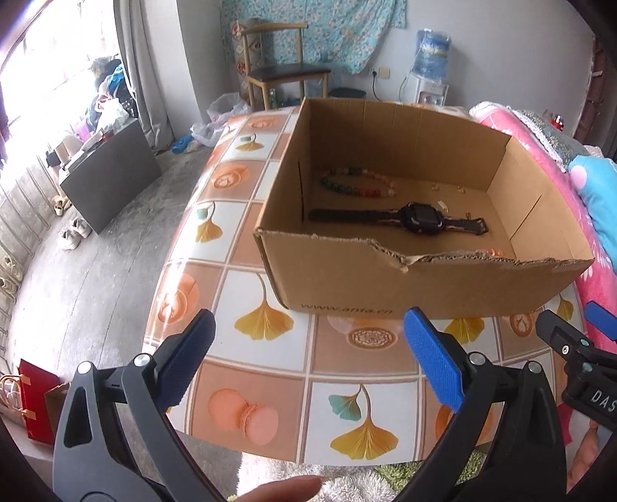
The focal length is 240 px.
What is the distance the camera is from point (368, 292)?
0.155 meters

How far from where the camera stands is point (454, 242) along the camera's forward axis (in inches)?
9.74

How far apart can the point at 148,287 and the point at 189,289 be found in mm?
726

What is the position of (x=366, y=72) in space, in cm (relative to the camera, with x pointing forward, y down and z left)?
(142.8, -132.9, -42.7)

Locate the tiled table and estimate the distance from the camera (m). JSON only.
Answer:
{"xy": [247, 386], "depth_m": 0.167}

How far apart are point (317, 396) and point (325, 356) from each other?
3.6cm

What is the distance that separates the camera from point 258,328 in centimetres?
20.0

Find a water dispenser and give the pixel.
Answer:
(430,66)

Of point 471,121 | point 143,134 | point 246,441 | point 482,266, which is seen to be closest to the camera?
point 482,266

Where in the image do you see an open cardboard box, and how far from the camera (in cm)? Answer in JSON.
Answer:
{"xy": [339, 286], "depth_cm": 15.2}

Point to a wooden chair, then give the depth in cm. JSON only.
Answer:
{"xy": [282, 66], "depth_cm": 113.9}

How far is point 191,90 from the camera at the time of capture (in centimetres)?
111.1

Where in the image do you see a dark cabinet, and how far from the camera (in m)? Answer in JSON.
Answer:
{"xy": [112, 174], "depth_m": 0.853}

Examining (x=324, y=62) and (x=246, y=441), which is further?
(x=324, y=62)

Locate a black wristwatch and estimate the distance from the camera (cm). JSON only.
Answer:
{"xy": [420, 218], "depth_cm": 24.9}

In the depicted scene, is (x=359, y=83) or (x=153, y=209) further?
(x=359, y=83)

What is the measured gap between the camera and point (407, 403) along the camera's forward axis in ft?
0.501

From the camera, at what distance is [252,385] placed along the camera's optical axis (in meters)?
0.168

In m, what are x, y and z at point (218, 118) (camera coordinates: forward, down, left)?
(1.249, -0.793, 0.576)

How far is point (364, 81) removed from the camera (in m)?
1.491

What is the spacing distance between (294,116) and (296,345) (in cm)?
45.8

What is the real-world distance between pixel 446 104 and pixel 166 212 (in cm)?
216.9

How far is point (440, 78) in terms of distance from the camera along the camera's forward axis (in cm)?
118.5
